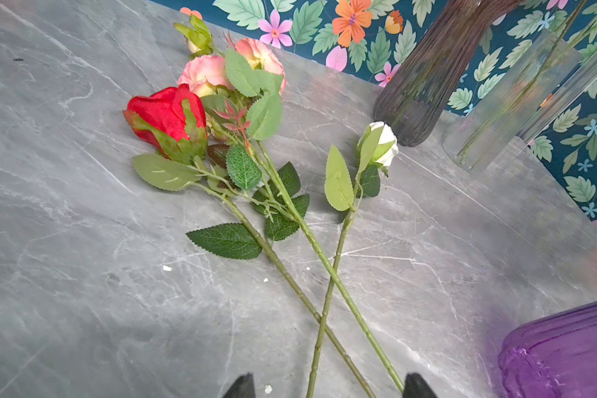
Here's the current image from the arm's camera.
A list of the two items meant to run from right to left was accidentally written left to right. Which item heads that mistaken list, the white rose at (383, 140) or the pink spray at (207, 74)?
the pink spray
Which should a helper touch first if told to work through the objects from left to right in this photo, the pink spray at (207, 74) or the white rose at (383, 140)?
the pink spray
